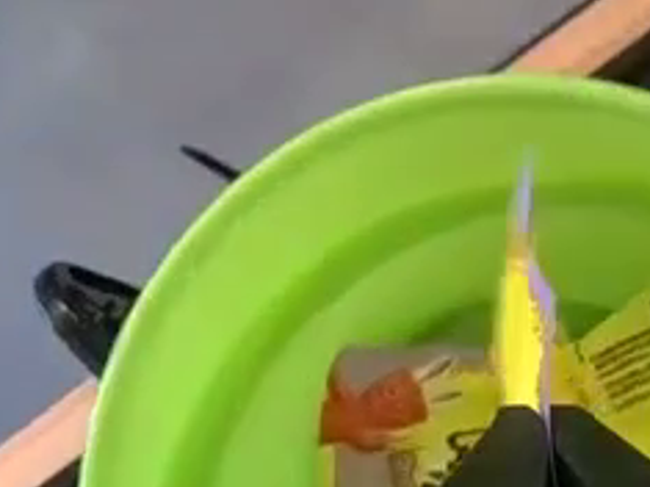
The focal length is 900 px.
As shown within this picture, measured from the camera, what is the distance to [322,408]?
23.0cm

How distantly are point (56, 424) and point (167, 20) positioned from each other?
117.7cm

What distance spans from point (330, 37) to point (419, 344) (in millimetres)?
1108

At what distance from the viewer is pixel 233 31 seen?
1350 mm

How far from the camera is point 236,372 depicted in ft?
0.643

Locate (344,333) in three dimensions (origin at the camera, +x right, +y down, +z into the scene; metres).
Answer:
(0.005, 0.022, 0.223)

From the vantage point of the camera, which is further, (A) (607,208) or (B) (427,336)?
(B) (427,336)

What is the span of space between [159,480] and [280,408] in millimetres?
44

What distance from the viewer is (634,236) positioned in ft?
0.592

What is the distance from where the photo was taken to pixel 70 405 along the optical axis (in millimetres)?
289

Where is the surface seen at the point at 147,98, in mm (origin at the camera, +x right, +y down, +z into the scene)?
(-249, -208, 1370)

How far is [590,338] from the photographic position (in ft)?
0.604

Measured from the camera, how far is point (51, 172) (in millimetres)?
1394

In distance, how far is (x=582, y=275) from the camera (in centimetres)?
19.2

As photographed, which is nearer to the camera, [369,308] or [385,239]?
[385,239]

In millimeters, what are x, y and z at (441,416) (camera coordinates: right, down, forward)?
(31, 45, 231)

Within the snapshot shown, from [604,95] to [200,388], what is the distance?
98 millimetres

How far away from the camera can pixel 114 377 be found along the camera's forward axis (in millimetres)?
167

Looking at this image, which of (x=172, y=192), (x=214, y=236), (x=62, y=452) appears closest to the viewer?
(x=214, y=236)

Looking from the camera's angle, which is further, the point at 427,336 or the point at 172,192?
the point at 172,192

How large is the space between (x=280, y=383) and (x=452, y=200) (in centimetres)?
6.0

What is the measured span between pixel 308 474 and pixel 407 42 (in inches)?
42.74

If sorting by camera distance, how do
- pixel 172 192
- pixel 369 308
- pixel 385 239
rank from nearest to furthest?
pixel 385 239 < pixel 369 308 < pixel 172 192
